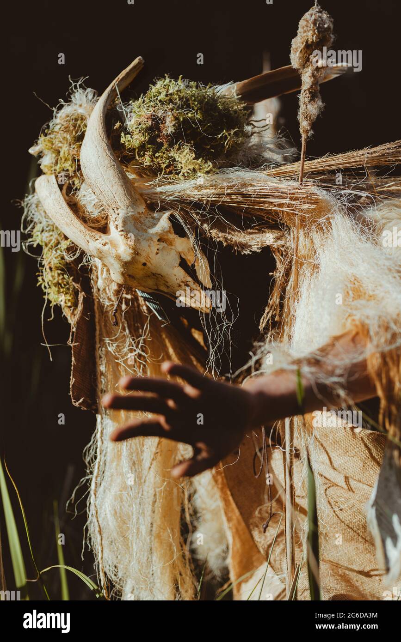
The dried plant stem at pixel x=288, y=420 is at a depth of seventy-five centimetres.
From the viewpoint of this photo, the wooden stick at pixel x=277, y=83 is eighty-two centimetres away.
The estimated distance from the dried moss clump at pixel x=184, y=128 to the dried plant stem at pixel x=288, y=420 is thirty-six centimetres.
